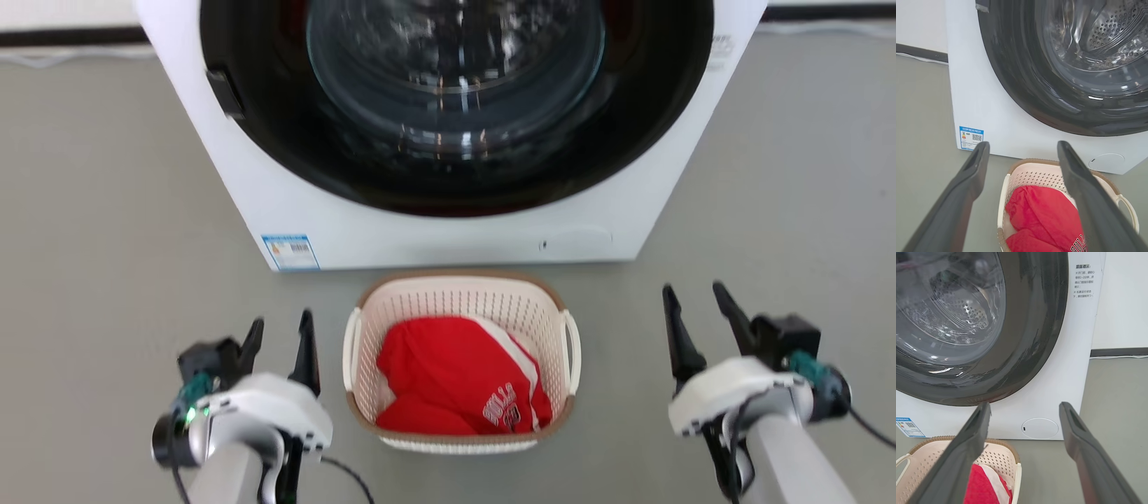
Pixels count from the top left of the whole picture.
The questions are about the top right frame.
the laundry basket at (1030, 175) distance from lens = 453 millimeters.
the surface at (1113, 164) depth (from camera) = 578 millimeters.
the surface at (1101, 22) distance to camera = 289 millimeters.
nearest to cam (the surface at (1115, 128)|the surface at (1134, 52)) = The surface at (1134, 52).
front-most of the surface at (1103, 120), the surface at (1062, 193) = The surface at (1103, 120).
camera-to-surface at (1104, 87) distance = 357 millimeters.
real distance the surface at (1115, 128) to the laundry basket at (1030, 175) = 241 millimeters.
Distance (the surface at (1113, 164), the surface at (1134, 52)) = 391 millimeters.
